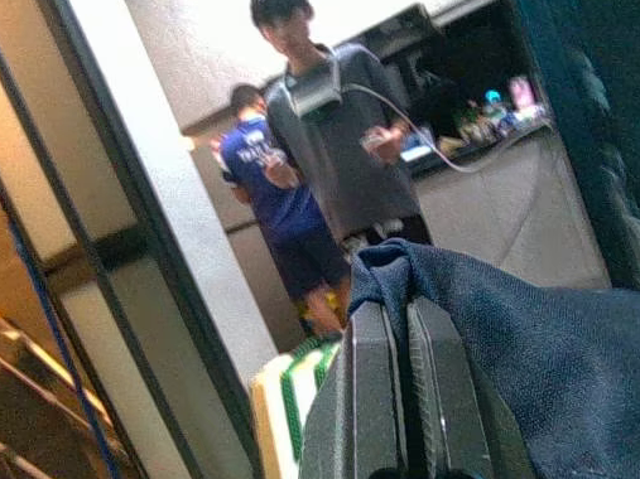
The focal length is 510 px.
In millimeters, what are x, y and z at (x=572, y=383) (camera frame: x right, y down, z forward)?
(48, 28, 95)

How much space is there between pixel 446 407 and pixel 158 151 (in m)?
1.23

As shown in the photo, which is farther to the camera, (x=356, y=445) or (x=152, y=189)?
(x=152, y=189)

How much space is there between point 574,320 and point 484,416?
1.83 inches

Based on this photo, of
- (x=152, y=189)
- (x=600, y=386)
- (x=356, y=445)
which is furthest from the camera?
(x=152, y=189)

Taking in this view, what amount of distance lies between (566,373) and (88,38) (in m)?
1.20

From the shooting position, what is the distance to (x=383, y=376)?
80mm

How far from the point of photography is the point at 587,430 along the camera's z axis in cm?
8.8

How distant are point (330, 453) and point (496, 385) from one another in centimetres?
4.3

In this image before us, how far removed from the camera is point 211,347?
1.20 m

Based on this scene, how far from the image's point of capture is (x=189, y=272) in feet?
3.92

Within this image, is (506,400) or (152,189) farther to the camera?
(152,189)

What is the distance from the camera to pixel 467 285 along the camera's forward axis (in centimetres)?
11.0

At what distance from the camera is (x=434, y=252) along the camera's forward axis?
11.6cm

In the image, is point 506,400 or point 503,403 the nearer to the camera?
point 503,403

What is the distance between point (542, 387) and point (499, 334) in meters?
0.01

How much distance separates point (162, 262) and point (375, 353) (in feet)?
3.70

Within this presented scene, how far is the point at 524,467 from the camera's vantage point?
0.221 ft

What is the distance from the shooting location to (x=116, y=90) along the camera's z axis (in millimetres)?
1118

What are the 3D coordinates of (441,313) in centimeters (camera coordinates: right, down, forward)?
(2.3, 1.4, 9.5)

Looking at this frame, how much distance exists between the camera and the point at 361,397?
0.08 metres

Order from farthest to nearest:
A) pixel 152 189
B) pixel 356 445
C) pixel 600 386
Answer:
pixel 152 189 → pixel 600 386 → pixel 356 445

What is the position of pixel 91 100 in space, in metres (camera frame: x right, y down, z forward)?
(-0.476, -0.291, 1.080)
